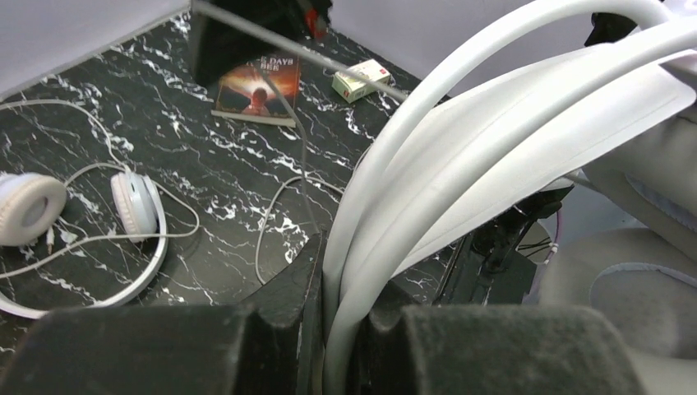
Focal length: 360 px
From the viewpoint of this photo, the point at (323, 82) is 72 centimetres away.
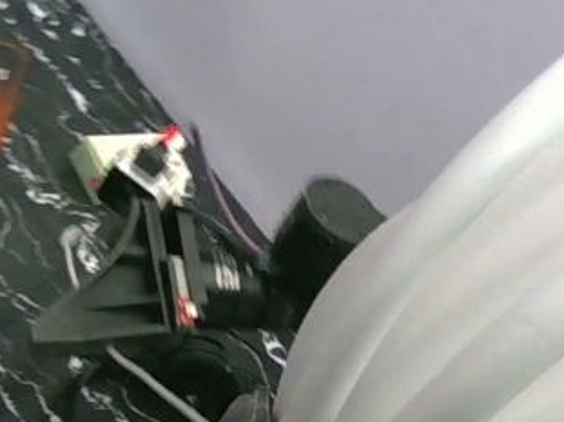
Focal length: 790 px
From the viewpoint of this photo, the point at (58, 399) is 61 centimetres away.
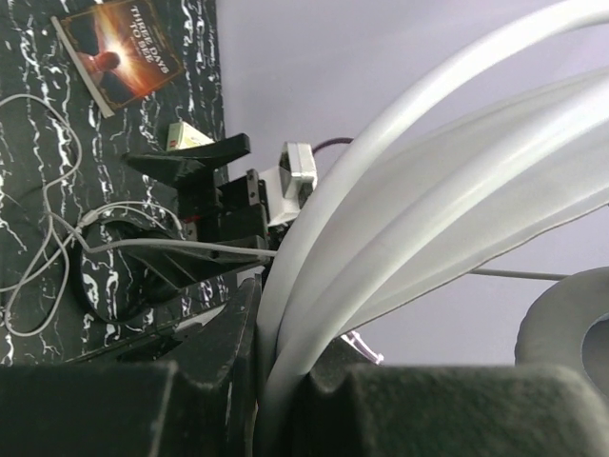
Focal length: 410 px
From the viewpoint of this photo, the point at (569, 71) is 67 centimetres away.
